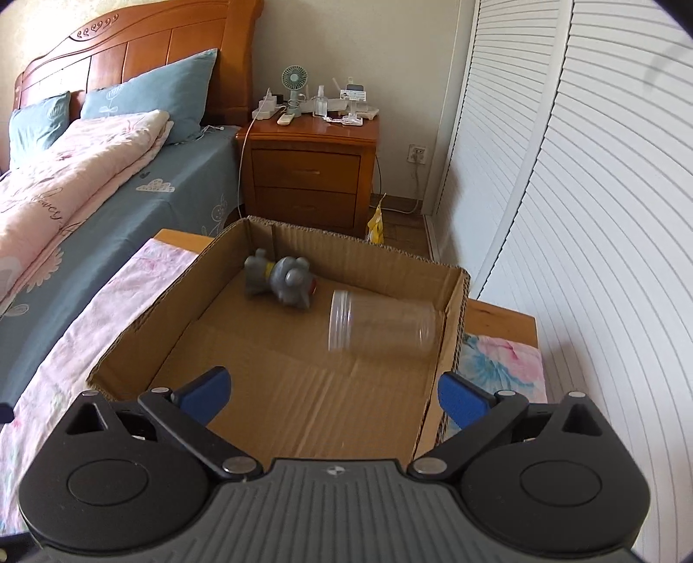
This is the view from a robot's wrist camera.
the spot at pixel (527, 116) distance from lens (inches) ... 21.2
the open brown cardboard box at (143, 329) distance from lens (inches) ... 9.5
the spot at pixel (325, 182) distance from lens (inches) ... 41.8
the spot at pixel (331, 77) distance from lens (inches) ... 43.3
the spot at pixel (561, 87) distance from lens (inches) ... 14.7
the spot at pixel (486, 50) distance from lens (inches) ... 29.5
